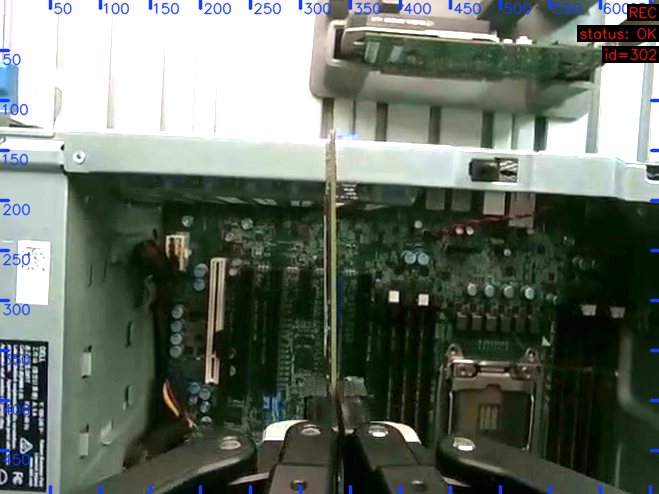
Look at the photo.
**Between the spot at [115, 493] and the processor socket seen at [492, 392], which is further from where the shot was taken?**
The processor socket seen at [492, 392]

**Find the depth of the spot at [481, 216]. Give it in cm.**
Approximately 32.9 cm

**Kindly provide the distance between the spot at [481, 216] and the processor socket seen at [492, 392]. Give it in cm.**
Approximately 12.8 cm

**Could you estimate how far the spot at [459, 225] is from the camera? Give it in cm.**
Approximately 35.1 cm

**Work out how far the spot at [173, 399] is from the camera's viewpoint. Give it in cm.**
Approximately 31.3 cm

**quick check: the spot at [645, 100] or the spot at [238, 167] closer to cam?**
The spot at [238, 167]

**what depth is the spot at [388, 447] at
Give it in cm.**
Approximately 10.2 cm

